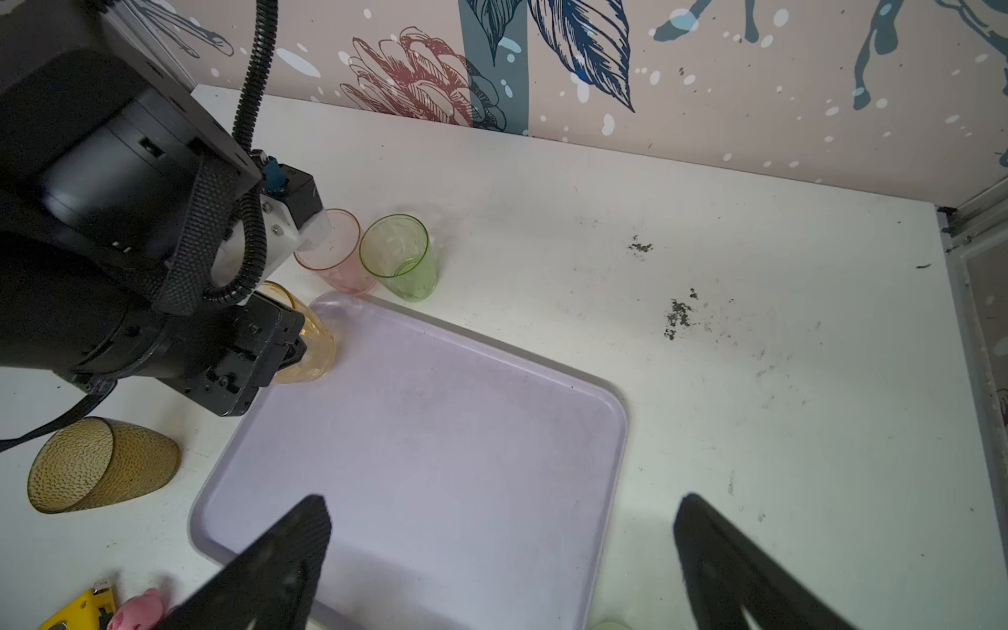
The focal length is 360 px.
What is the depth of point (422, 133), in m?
0.534
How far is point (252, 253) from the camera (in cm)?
17.6
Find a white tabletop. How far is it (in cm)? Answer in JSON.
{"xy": [764, 245], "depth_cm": 42.6}
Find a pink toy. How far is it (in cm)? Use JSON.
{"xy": [143, 606], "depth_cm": 31.0}
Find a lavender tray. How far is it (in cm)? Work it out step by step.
Location: (437, 463)
Edge pixels: (240, 425), (600, 555)
Size in the image = √((600 − 240)² + (555 − 425)²) = 383 px
Physical size ≈ 38.7 cm
Depth = focal length × physical size ÷ size in the image = 360 × 38.7 ÷ 383 = 36.4 cm
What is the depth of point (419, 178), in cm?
50.2
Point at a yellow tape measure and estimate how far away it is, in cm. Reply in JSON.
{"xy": [81, 606], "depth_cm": 31.5}
